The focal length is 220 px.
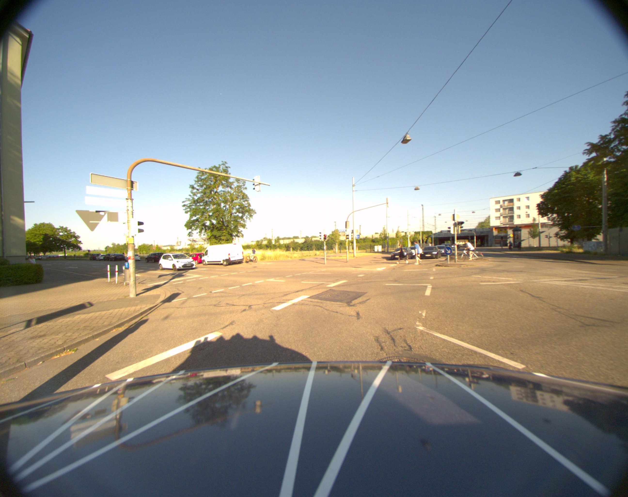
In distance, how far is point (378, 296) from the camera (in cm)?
696

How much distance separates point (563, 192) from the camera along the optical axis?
3472 centimetres

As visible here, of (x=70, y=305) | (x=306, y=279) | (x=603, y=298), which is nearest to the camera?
(x=603, y=298)

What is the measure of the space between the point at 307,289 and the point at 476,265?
14.1 m

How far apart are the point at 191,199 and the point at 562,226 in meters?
66.5

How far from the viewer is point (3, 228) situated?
13665 millimetres

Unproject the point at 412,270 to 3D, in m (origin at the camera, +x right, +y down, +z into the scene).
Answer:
(5.98, 1.22, 13.49)

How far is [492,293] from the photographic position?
6.75 m

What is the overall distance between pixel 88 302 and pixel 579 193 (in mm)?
54645

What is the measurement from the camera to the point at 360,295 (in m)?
7.23

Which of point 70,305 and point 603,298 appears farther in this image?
point 70,305

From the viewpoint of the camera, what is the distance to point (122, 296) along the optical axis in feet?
29.5

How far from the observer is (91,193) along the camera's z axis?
24.4ft

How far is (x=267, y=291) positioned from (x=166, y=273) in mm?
12833

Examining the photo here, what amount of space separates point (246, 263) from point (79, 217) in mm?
18757

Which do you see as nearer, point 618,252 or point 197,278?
point 197,278

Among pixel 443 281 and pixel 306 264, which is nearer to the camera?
pixel 443 281

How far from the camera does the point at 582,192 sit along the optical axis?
3269cm

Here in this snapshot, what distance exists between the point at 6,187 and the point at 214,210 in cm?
1913

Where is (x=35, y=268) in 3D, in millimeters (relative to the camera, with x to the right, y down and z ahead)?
(-15768, 1004, 12430)

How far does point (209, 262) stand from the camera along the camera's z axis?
26.5m

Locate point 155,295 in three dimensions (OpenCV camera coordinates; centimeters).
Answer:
(-656, 185, 907)

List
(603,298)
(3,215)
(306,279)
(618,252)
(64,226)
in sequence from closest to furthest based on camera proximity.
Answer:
(603,298) → (306,279) → (3,215) → (618,252) → (64,226)
